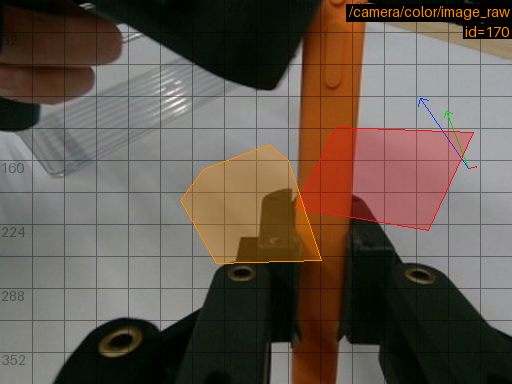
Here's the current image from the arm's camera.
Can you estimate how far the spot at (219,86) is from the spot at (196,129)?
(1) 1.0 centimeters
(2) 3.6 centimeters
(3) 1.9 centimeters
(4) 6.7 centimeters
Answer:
4
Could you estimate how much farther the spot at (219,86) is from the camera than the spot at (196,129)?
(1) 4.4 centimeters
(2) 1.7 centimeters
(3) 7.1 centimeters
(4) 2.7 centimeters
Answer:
1
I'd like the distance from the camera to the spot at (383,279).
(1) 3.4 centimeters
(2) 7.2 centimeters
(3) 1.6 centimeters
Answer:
2
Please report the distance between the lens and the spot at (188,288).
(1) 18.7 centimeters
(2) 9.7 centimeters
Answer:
1
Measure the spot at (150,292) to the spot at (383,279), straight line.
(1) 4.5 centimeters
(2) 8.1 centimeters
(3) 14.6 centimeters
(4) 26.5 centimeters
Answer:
3
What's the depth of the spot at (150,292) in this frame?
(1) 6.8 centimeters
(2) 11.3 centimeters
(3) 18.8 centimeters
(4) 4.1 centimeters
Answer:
3
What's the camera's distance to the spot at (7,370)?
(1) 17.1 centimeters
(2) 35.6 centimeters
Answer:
1
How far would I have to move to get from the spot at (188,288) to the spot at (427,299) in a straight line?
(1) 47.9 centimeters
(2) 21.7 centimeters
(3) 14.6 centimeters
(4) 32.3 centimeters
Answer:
3
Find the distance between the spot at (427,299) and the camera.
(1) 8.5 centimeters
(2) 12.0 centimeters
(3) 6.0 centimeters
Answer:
3
